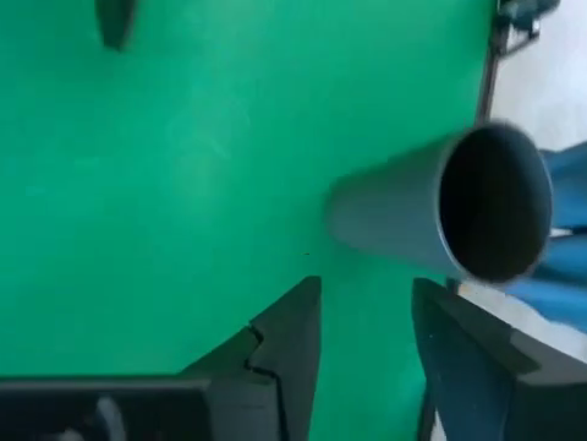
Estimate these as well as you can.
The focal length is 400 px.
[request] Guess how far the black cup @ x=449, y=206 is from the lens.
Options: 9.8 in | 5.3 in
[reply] 9.8 in
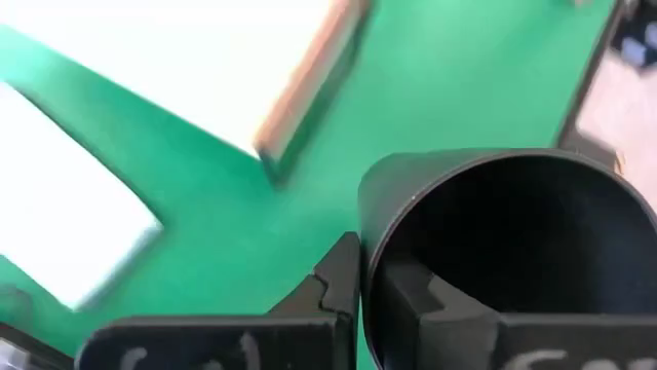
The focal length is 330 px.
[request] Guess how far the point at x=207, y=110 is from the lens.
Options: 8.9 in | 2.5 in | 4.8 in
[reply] 8.9 in
